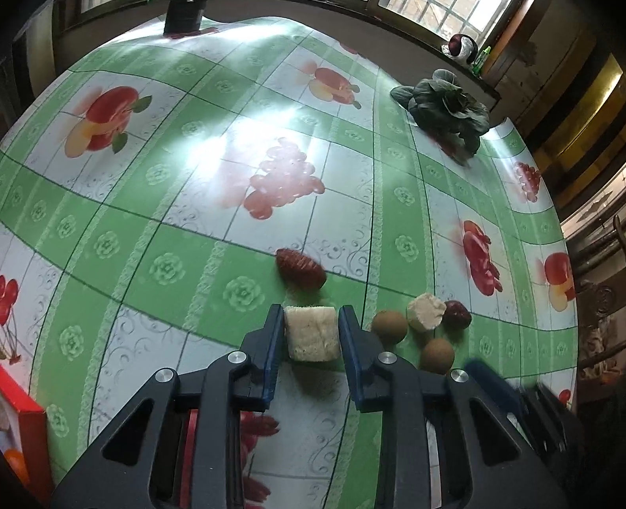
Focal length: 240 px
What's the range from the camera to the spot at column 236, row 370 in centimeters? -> 7.1 centimetres
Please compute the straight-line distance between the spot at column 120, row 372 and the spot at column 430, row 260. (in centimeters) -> 23.1 centimetres
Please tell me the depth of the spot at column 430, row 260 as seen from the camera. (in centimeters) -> 18.5 centimetres
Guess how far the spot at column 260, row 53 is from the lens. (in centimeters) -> 22.8 centimetres
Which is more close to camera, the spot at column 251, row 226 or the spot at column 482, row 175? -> the spot at column 251, row 226
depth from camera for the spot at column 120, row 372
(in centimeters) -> 8.9 centimetres
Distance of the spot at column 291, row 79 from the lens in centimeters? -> 24.4 centimetres
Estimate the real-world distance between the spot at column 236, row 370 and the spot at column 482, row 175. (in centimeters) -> 42.7 centimetres
